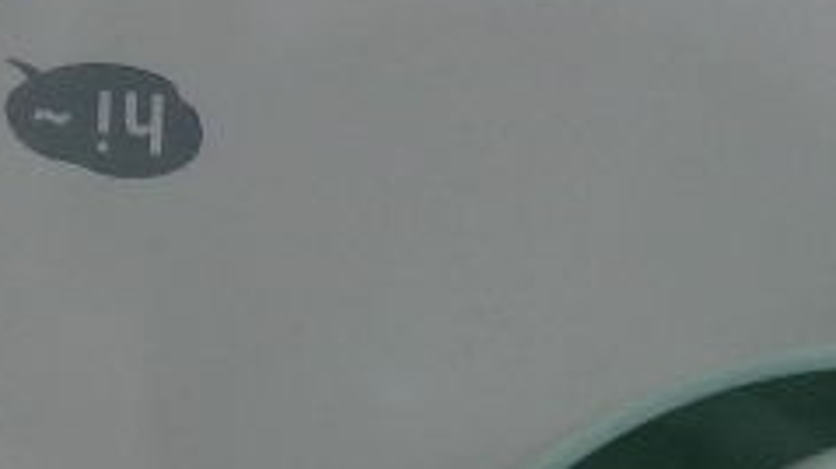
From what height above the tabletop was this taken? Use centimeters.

Around 23.8cm.

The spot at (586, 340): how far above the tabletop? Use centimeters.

Around 0.0cm.

